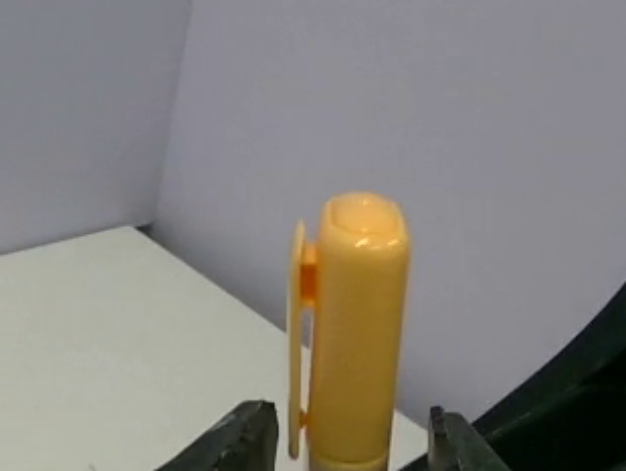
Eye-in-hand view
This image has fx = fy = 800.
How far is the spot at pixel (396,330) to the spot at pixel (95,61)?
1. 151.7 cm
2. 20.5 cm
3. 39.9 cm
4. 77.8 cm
4. 77.8 cm

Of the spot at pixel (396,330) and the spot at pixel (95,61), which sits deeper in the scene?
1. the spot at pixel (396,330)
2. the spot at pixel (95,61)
2. the spot at pixel (95,61)

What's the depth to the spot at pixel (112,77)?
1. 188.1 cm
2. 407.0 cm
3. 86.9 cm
3. 86.9 cm

